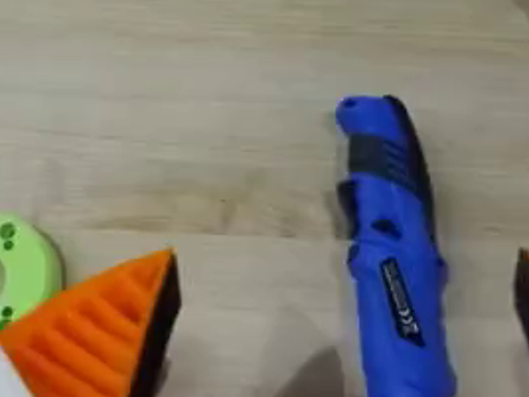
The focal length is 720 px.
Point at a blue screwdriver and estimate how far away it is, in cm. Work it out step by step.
Location: (385, 190)
Edge pixels: (358, 297), (442, 285)
Span in the image = √((442 - 358)² + (297 - 285)²) = 85 px
Real span ≈ 4.7 cm
Depth = focal length × real span / span in the image = 720 × 4.7 / 85 = 39.8 cm
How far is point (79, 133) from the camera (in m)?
0.46
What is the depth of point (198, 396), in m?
0.41
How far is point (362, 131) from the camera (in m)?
0.43
